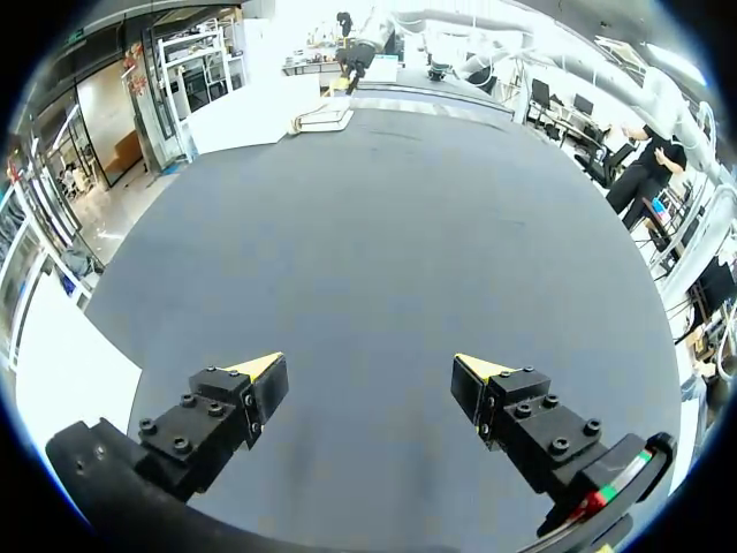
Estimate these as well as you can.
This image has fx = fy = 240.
Q: More than 41 centimeters between the camera and the surface at column 542, row 336? Answer yes or no.
A: No.
Q: Based on this photo, what's the distance between the surface at column 542, row 336 and the surface at column 526, row 379? Tell me briefly.
A: That's roughly 24.3 centimeters.
Q: Is the camera more than 40 centimeters away from the surface at column 397, row 112? Answer yes or no.
A: Yes.
Q: how far away is the surface at column 306, row 467 from the camera in this shot
Tell me briefly.
A: 16.7 centimeters, roughly.
Q: Give the depth of the surface at column 454, row 297 relative to the camera. Tell me briefly.
A: 27.8 centimeters or so.
